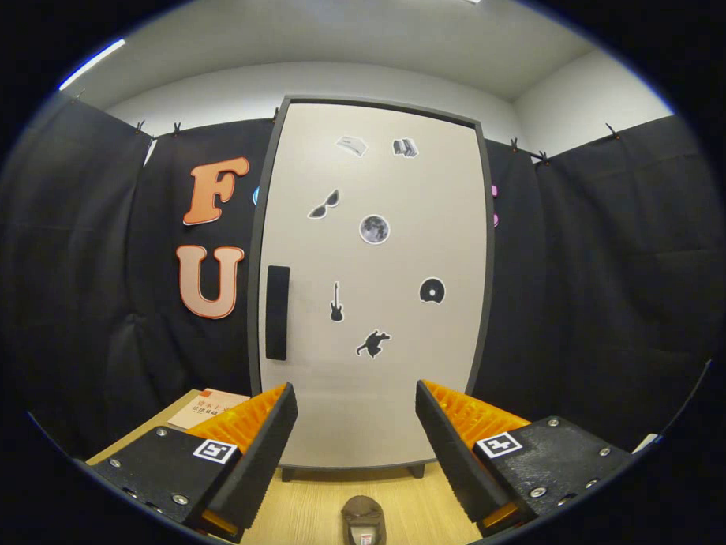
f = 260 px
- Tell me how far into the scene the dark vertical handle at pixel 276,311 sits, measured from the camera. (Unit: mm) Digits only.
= 317
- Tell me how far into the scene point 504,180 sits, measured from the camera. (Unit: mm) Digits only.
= 1004
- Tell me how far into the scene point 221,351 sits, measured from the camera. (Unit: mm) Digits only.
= 817
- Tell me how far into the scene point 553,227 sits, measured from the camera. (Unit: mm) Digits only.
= 927
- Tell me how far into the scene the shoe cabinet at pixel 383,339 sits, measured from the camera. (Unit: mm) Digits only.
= 360
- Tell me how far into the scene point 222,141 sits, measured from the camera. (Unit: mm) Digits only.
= 821
